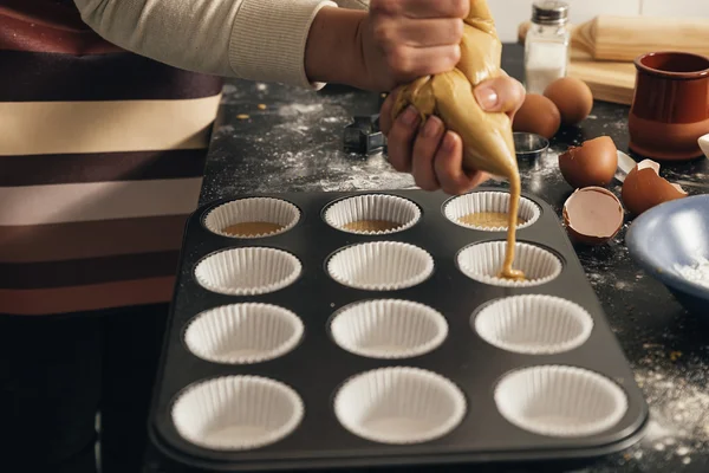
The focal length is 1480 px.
the white cupcake liner at [399, 406] depth estimate - 34in
the white cupcake liner at [399, 406] max extent - 3in
est. distance the brown egg at [648, 188] to the metal cookie cutter at [364, 135] - 10in
